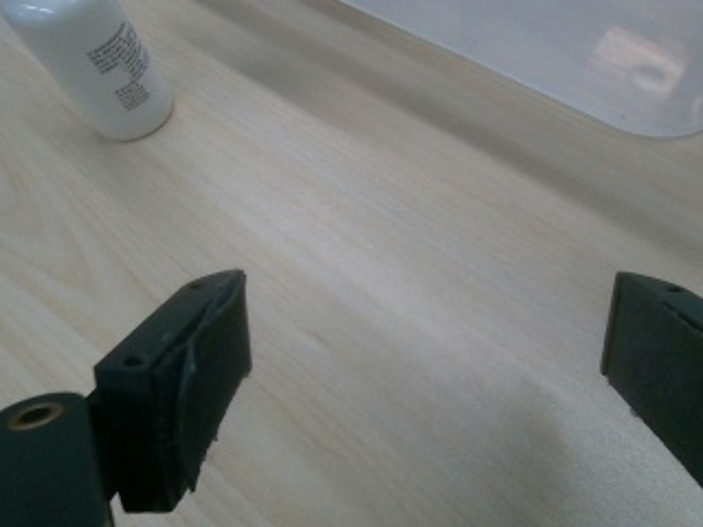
How much farther away does the bottle @ column 97, row 66 sit than the spot at pixel column 515, row 398? Answer in millimeters.
31 mm
the depth at the spot at pixel column 108, row 332? Answer in millimeters.
148 mm
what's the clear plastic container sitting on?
the light wood-grain table
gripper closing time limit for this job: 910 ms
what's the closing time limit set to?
910 ms
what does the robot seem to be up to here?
Its gripper is open and empty over the table, possibly getting ready to pick something up.
The spot at pixel column 480, row 339 from the bottle @ column 97, row 66, distance? Answer in millimeters.
146 mm
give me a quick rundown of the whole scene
A light wood-grain surface fills most of the view, with two black gripper fingers open at the lower left and right edges. A white item with dark printed text stands at the top left, and part of a translucent plastic container shows at the top right. Nothing is between the fingers.
